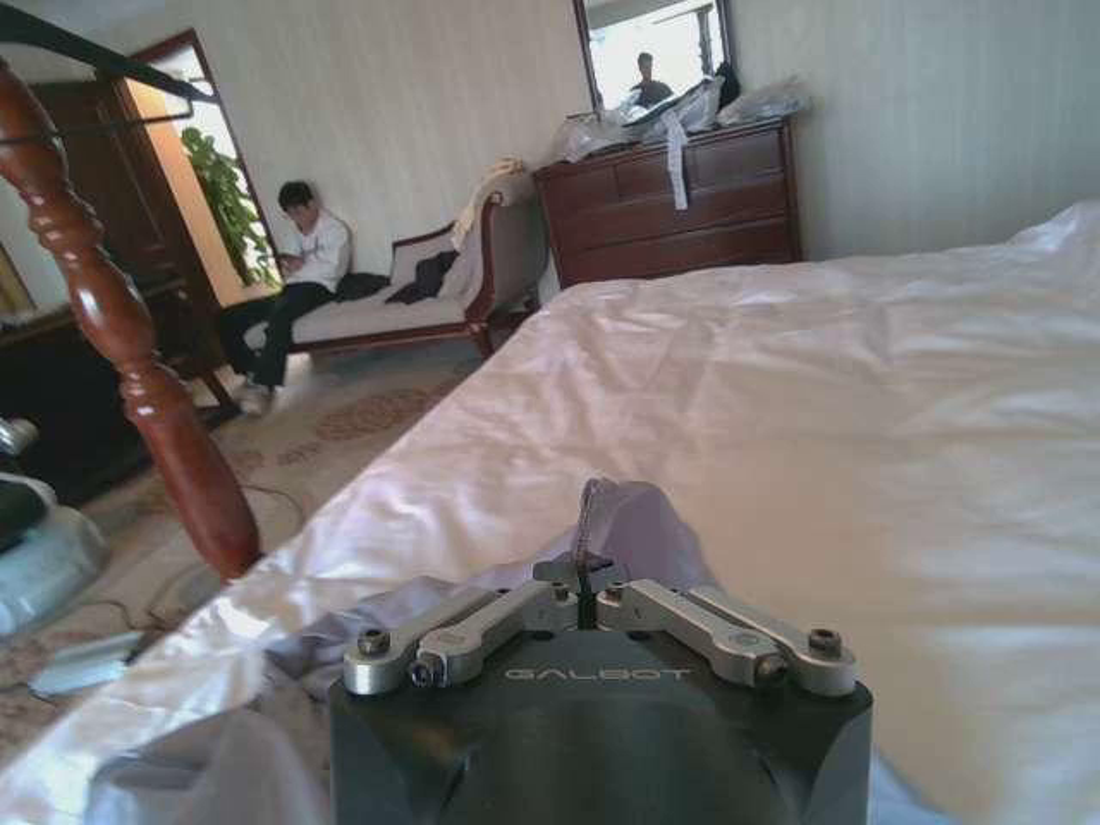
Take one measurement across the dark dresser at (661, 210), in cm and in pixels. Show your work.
Physical span ~ 114.1 cm
Endpoints: (549, 229), (794, 188)
Apparent span = sqrt((794 - 549)**2 + (229 - 188)**2) = 248 px
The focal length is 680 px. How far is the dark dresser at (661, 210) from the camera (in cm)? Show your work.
Depth = focal length * physical span / apparent span = 680 * 114.1 / 248 = 312.9 cm
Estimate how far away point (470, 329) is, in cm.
342.2
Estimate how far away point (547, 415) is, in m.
1.09
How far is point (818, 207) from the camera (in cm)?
330.5
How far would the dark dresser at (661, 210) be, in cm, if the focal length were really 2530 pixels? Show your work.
Depth = focal length * physical span / apparent span = 2530 * 114.1 / 248 = 1164.0 cm
